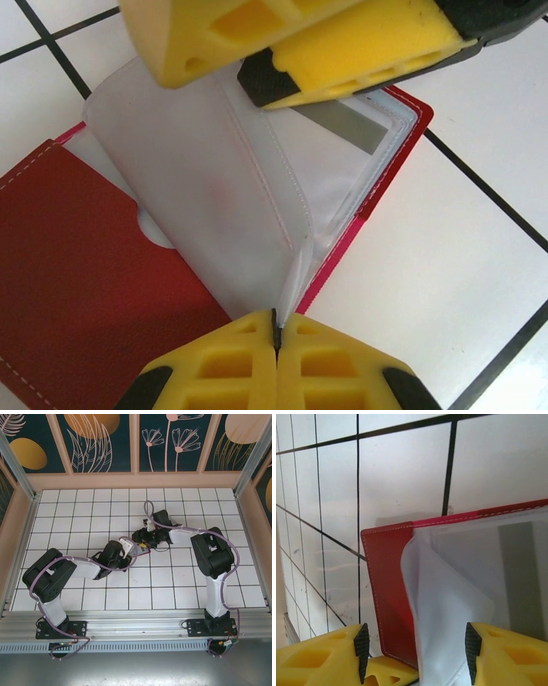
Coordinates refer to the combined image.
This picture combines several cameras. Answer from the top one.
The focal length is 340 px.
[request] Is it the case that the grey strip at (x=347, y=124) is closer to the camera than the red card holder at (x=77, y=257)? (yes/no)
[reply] No
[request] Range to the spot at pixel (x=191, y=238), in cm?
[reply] 10.9cm
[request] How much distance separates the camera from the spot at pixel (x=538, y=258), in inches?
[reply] 4.6in
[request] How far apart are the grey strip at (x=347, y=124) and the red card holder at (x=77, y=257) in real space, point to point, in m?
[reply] 0.105m
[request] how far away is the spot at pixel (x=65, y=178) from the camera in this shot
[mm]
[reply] 115mm
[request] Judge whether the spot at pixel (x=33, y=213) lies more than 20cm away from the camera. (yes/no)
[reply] No
